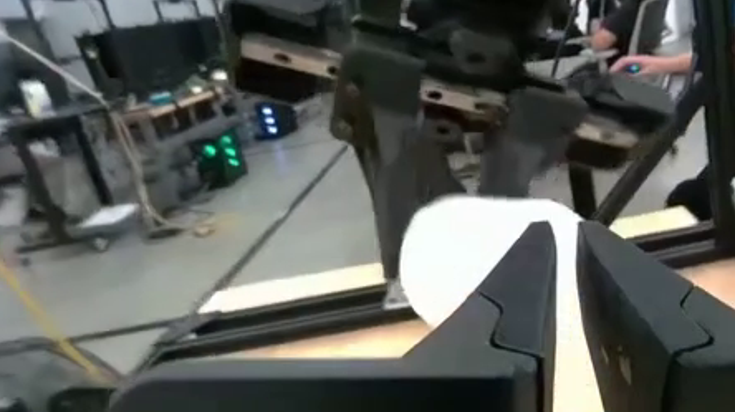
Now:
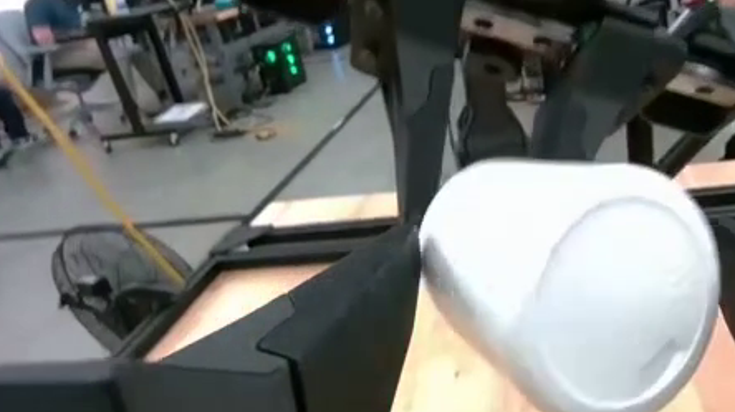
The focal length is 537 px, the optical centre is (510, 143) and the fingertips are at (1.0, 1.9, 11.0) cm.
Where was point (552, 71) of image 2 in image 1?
[490, 129]
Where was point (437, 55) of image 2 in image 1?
[402, 121]
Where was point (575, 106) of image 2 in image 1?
[509, 154]
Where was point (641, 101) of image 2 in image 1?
[559, 146]
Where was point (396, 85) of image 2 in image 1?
[370, 147]
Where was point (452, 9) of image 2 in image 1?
[413, 85]
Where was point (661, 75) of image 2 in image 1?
[570, 125]
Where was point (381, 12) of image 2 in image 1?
[358, 91]
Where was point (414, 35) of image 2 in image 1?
[384, 107]
